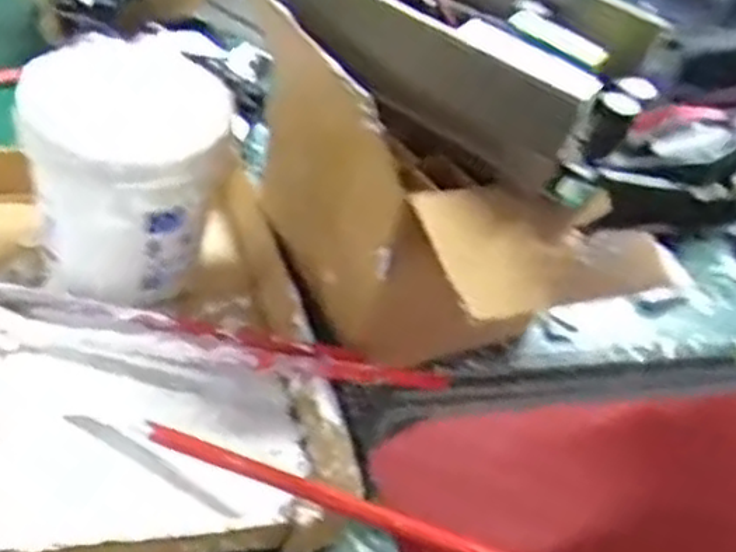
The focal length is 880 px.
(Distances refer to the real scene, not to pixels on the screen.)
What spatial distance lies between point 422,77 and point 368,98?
8.9 cm

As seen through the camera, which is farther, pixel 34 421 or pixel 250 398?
pixel 250 398

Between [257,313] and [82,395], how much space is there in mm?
136

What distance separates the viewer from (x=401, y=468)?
36.11 inches

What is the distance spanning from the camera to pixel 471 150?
484 mm

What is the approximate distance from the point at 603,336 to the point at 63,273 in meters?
0.358

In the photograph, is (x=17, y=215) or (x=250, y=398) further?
(x=17, y=215)

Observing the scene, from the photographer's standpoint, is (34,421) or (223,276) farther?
(223,276)

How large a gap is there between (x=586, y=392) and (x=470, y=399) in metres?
0.087

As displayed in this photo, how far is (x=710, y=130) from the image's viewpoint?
432 millimetres

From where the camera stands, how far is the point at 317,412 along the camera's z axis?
0.501 m

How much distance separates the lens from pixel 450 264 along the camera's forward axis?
0.434 m

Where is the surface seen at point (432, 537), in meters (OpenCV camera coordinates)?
(0.031, 0.126, 0.423)

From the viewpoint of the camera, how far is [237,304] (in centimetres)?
57.2

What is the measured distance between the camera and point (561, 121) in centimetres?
44.3

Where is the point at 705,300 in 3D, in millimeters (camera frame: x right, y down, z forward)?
(237, 20, 665)

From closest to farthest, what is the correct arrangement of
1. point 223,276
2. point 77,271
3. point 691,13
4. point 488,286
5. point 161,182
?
point 488,286 < point 161,182 < point 77,271 < point 223,276 < point 691,13

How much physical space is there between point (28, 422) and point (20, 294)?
9.2cm

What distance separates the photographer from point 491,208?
466 millimetres

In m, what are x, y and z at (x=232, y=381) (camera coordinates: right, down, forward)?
(-0.081, 0.063, 0.518)

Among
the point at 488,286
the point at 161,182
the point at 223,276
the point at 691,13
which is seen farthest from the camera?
the point at 691,13

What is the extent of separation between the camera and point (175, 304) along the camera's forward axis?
0.570 meters

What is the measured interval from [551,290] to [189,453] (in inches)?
7.99
